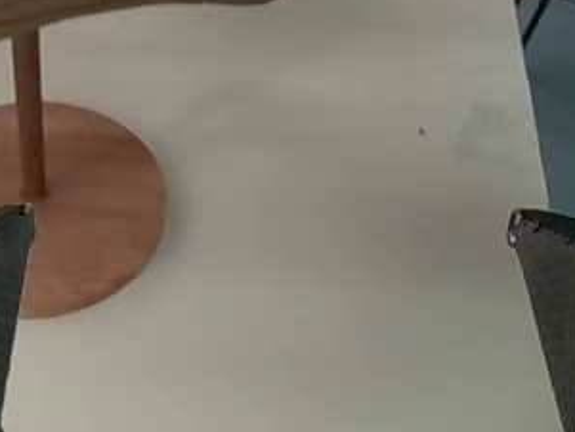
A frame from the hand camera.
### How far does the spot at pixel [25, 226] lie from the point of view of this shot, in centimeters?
10.0 cm.

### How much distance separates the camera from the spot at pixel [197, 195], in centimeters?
39.6 cm.

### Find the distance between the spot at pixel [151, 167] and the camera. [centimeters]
38.9 cm.

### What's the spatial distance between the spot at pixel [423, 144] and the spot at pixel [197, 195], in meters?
0.149 m.

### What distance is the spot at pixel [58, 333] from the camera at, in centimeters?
32.8 cm.

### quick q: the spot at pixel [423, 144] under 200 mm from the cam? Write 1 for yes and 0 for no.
0

